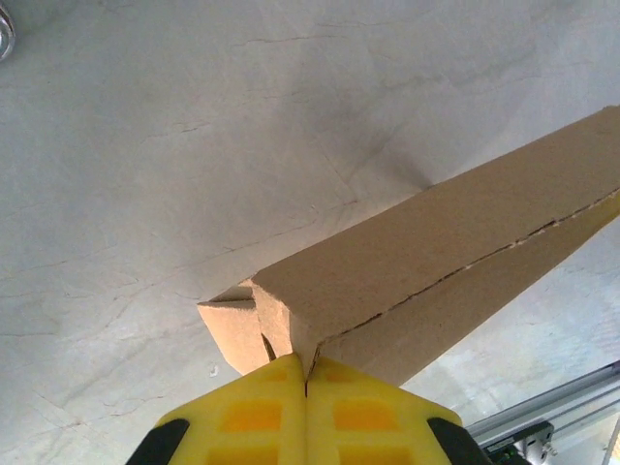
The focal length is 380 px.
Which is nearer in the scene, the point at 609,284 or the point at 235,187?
the point at 235,187

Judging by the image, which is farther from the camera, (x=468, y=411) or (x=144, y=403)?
(x=468, y=411)

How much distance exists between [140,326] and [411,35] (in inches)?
10.44

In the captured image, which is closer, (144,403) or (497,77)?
(144,403)

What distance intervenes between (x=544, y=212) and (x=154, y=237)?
0.653 ft

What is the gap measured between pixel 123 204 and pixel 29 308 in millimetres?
78

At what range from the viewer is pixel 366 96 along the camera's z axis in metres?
0.26

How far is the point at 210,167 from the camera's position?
23.0cm

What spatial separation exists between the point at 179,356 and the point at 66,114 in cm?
16.2

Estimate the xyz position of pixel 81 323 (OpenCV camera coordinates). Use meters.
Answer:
(-0.133, 0.053, 0.225)

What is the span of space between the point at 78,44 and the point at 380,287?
19.0cm

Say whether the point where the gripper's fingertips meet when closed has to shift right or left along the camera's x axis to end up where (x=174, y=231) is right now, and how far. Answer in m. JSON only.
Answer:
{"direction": "left", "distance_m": 0.080}

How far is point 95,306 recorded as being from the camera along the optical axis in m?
0.23

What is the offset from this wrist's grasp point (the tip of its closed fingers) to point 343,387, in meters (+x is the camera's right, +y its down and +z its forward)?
(0.007, -0.005, -0.019)

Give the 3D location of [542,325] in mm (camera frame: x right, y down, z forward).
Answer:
(276, 107, 438)

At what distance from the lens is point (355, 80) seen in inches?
9.95

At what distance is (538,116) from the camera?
0.34 metres

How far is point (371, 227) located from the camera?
0.409ft

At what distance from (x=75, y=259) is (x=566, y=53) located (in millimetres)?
412

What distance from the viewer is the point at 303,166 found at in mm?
255

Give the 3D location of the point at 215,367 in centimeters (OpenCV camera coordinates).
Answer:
(-6.4, 9.6, 27.3)

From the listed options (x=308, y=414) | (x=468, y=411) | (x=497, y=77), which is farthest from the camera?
(x=468, y=411)

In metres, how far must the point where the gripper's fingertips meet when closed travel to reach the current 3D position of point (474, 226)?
0.07

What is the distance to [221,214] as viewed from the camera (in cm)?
24.2

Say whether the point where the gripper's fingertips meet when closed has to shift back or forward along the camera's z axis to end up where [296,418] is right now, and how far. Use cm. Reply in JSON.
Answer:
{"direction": "back", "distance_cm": 3.0}

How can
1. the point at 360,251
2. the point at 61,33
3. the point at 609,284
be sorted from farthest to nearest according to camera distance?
1. the point at 609,284
2. the point at 61,33
3. the point at 360,251

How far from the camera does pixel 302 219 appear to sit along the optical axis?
0.876 ft
